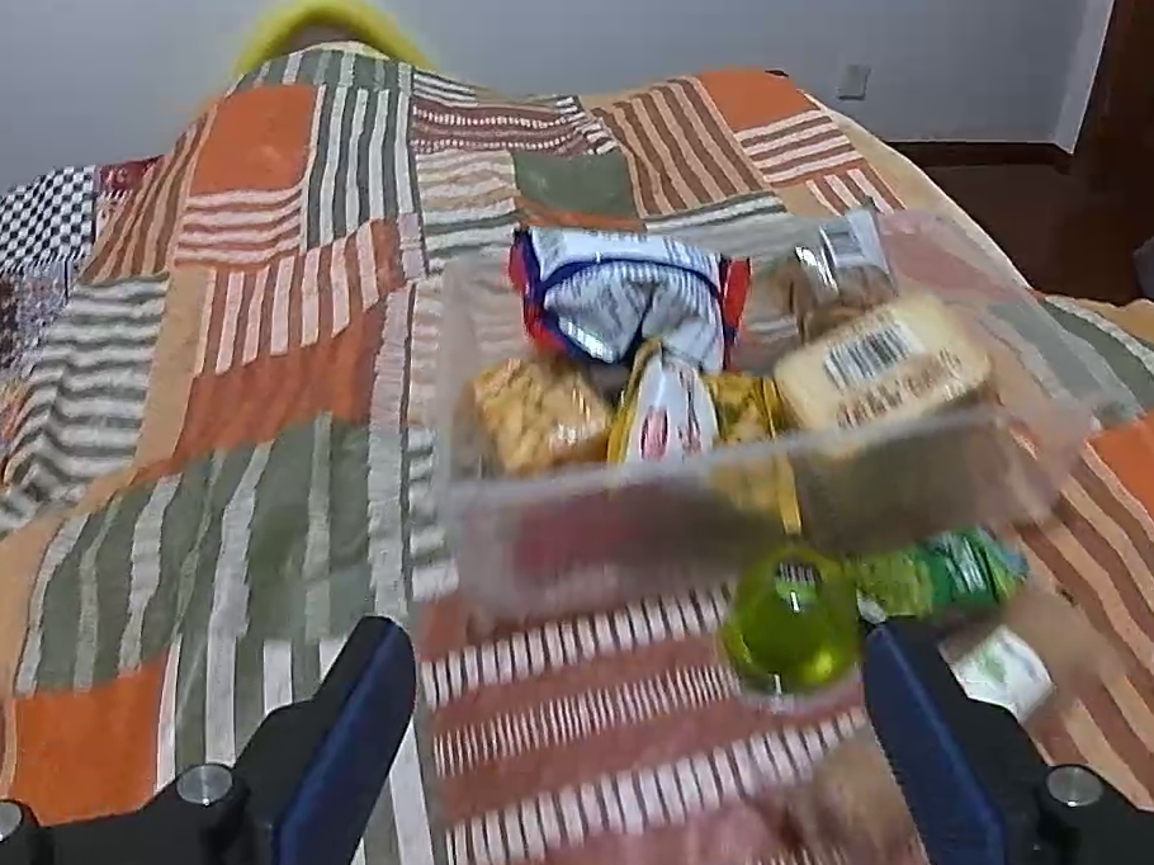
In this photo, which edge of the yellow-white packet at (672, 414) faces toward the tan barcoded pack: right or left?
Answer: Right
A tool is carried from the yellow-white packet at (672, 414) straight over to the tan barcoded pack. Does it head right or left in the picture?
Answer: Right
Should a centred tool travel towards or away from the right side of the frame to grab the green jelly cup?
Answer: Towards
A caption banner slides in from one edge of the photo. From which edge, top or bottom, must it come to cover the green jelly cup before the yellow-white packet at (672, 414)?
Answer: Bottom
